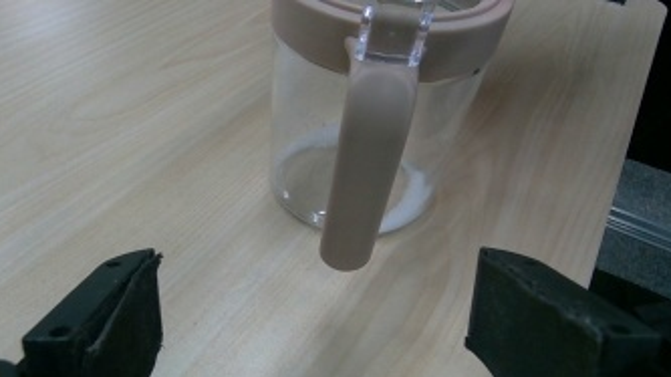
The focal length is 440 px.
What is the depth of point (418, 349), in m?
0.161
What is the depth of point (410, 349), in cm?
16.0
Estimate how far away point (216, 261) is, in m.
0.182
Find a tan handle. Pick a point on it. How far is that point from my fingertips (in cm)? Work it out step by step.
Where the fingertips would meet: at (319, 271), depth ~ 11.4 cm
Tan handle: at (381, 83), depth ~ 11.2 cm
Forward = object depth - fingertip depth = 11.2 - 11.4 = -0.2 cm
Right of the fingertips ~ 1.6 cm
Down from the fingertips ~ -4.8 cm
Distance = sqrt(forward**2 + right**2 + down**2) = sqrt((-0.2)**2 + 1.6**2 + (-4.8)**2) = 5.1 cm
